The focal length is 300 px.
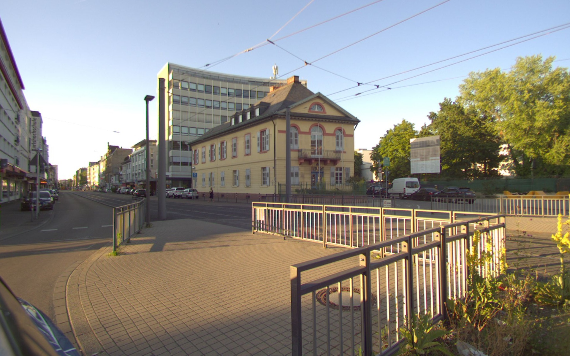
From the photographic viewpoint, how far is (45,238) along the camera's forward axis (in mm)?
9559

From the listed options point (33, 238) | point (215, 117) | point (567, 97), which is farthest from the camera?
point (215, 117)

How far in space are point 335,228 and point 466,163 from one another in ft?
173

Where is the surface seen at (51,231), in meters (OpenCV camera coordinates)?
(-8.53, 1.99, 11.01)

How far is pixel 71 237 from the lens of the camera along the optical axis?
9.65 metres

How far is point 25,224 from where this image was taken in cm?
1337

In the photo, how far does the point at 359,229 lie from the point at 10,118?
141ft

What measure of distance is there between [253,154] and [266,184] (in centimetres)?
404

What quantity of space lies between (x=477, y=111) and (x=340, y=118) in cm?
4069

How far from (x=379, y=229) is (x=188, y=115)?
61160 mm

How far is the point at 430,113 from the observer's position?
58.5m

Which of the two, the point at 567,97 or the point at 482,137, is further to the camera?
the point at 482,137

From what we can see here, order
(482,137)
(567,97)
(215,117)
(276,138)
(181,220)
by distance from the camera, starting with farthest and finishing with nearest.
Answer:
(215,117) → (482,137) → (567,97) → (276,138) → (181,220)

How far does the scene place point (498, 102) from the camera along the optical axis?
51.7 metres

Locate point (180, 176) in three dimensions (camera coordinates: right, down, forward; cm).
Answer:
(-2127, -16, 6318)

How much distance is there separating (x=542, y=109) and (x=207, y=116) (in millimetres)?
59147

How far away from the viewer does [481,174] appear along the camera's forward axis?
166 ft

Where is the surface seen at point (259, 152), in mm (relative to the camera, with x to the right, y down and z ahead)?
(-2468, -2680, 33886)

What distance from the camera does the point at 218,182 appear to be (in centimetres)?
4278

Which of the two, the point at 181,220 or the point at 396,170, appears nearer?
the point at 181,220

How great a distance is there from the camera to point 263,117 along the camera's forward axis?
32.5 metres

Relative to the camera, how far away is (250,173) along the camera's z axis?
35534mm

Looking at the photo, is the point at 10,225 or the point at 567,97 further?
the point at 567,97
